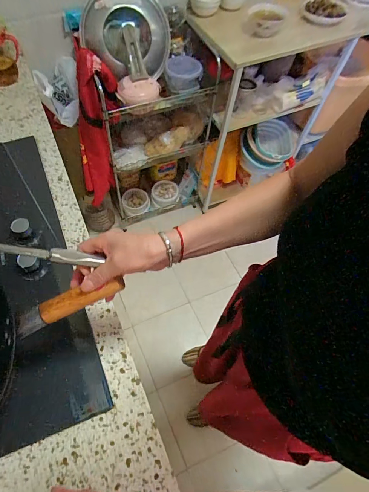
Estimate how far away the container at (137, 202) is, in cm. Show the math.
Edges: (121, 202), (150, 202)
True span ≈ 15.6 cm
Span in pixels = 150 − 121 = 29 px
Focal length ≈ 300 px
Depth = focal length × true span / span in pixels = 300 × 15.6 / 29 = 161.4 cm
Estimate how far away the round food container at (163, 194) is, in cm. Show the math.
Edges: (150, 194), (179, 194)
True span ≈ 16.0 cm
Span in pixels = 179 − 150 = 29 px
Depth = focal length × true span / span in pixels = 300 × 16.0 / 29 = 165.5 cm
